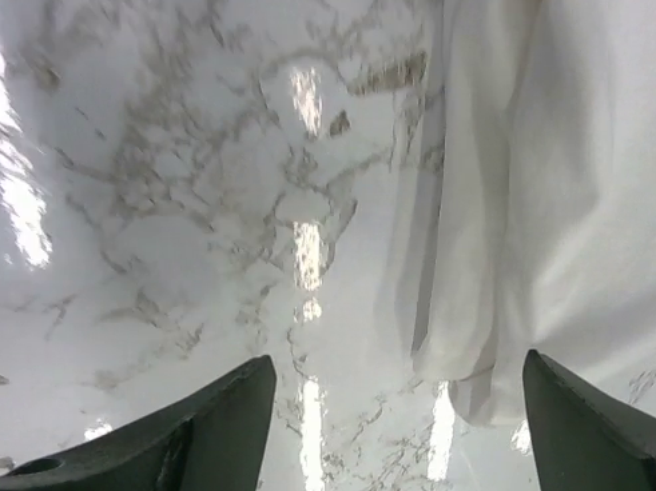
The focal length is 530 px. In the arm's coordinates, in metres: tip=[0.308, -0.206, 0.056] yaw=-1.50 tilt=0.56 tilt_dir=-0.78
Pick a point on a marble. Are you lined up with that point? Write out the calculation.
Marble: at (199, 158)
Where the gripper would land: (339, 294)
Gap right in the picture ≈ -0.038 m
Gap up in the picture ≈ 0.054 m
Picture right, in the arm's axes = (cos(yaw), sin(yaw)) = (cos(-1.50), sin(-1.50)) = (0.071, -0.997)
Picture up, in the arm's axes = (-sin(yaw), cos(yaw)) = (0.997, 0.071)
Move = gap right · picture right + gap up · picture up = -0.038 · (0.071, -0.997) + 0.054 · (0.997, 0.071) = (0.051, 0.042) m
New position = tip + move = (0.308, -0.206) + (0.051, 0.042) = (0.359, -0.164) m
Distance to move = √(0.051² + 0.042²) = 0.066 m
Lined up (within 0.02 m)? 0.066 ≥ 0.02, so no
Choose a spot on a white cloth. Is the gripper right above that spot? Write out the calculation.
White cloth: at (632, 188)
Where the gripper would land: (339, 294)
Gap right in the picture ≈ 0.078 m
Gap up in the picture ≈ 0.042 m
Picture right, in the arm's axes = (cos(yaw), sin(yaw)) = (cos(-1.50), sin(-1.50)) = (0.071, -0.997)
Picture up, in the arm's axes = (-sin(yaw), cos(yaw)) = (0.997, 0.071)
Move = gap right · picture right + gap up · picture up = 0.078 · (0.071, -0.997) + 0.042 · (0.997, 0.071) = (0.047, -0.075) m
New position = tip + move = (0.308, -0.206) + (0.047, -0.075) = (0.355, -0.281) m
Distance to move = √(0.047² + (-0.075)²) = 0.089 m
Lined up (within 0.02 m)? 0.089 ≥ 0.02, so no
